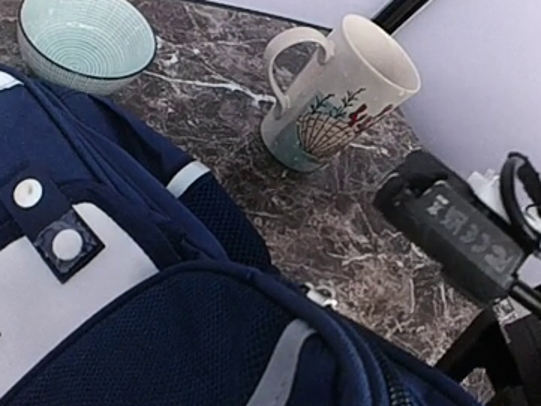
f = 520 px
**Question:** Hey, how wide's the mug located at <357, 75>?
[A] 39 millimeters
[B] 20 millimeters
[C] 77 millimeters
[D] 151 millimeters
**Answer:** [D]

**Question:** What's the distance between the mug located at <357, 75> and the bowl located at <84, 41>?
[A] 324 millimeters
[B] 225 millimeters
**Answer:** [B]

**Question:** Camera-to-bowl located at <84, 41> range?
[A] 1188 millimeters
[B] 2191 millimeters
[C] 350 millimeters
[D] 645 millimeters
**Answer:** [C]

